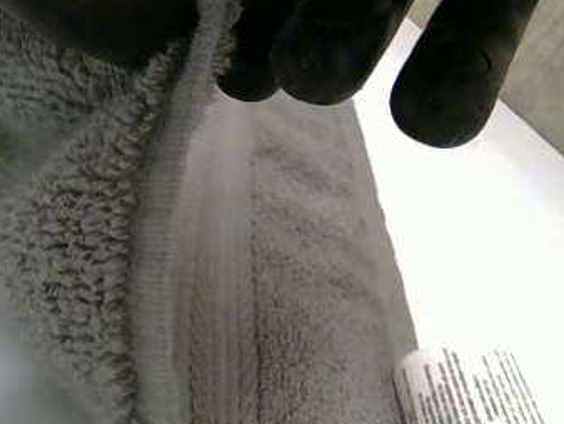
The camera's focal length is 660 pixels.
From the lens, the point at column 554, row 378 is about 32.5 centimeters away.
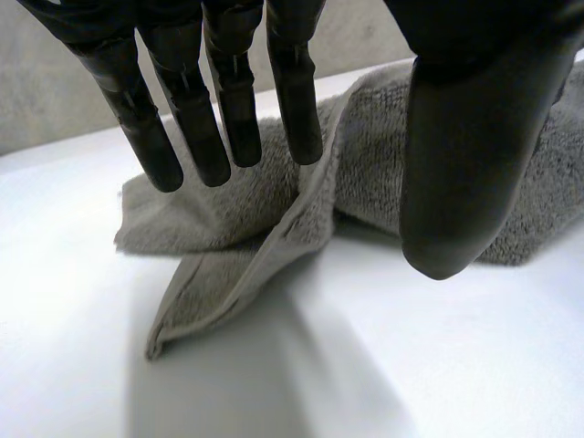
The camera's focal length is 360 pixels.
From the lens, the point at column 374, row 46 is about 78.1 centimeters away.
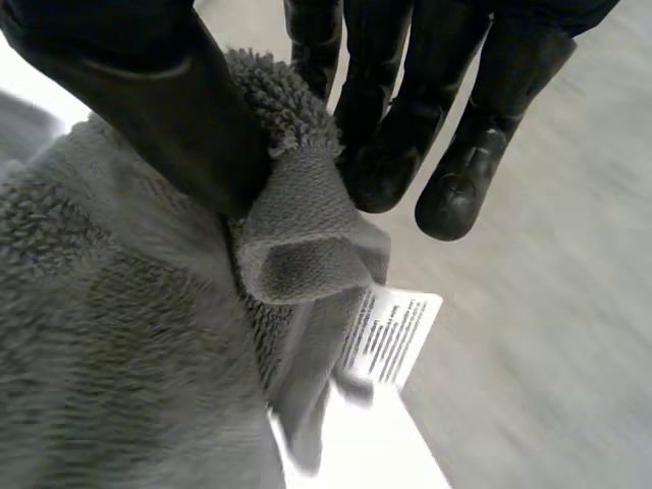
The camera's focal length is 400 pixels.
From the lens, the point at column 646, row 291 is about 46.3 centimeters away.
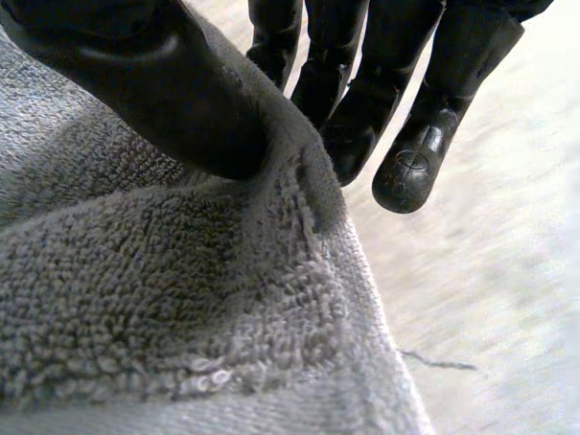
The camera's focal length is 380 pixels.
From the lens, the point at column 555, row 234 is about 49.0 centimeters away.
